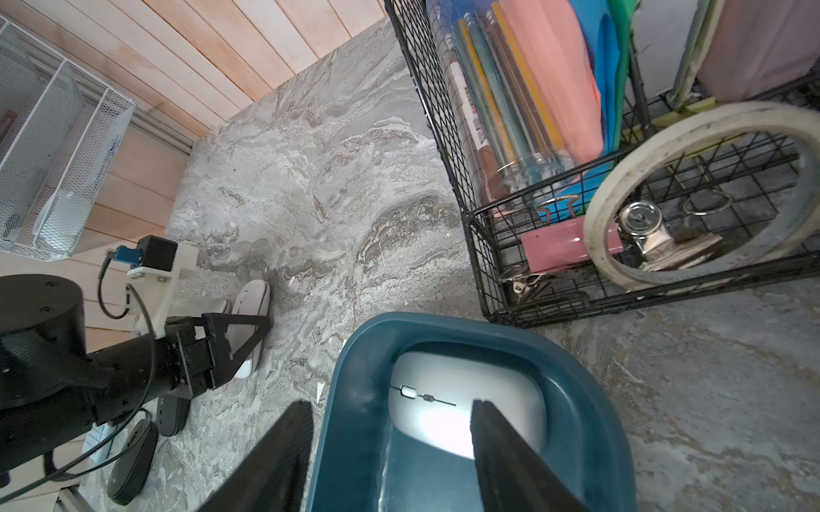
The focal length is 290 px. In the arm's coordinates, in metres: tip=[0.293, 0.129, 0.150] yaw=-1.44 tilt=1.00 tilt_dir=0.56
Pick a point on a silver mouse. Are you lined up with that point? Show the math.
Silver mouse: at (511, 399)
Going straight down, the gripper lands at: (500, 400)
Offset right in the picture ≈ 0.012 m
Offset up in the picture ≈ 0.002 m
Picture right, in the arm's axes = (cos(yaw), sin(yaw)) = (cos(-1.44), sin(-1.44)) = (0.130, -0.991)
Picture up, in the arm's axes = (-sin(yaw), cos(yaw)) = (0.991, 0.130)
Move = offset right × picture right + offset up × picture up = 0.012 × (0.130, -0.991) + 0.002 × (0.991, 0.130) = (0.004, -0.012) m
Goal = tip + move = (0.293, 0.129) + (0.004, -0.012) = (0.297, 0.117) m
Distance to move = √(0.004² + (-0.012)²) = 0.013 m
Lined up (within 0.02 m)? 0.013 < 0.02, so yes
